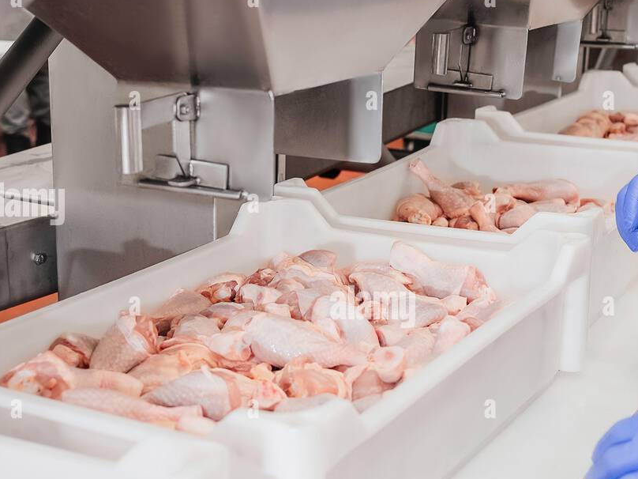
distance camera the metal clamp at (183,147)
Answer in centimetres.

159.8 centimetres

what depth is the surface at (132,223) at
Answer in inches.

67.5 inches

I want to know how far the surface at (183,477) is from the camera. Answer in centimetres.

106.7 centimetres

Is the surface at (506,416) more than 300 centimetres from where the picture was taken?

No

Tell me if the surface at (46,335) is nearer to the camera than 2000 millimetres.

Yes

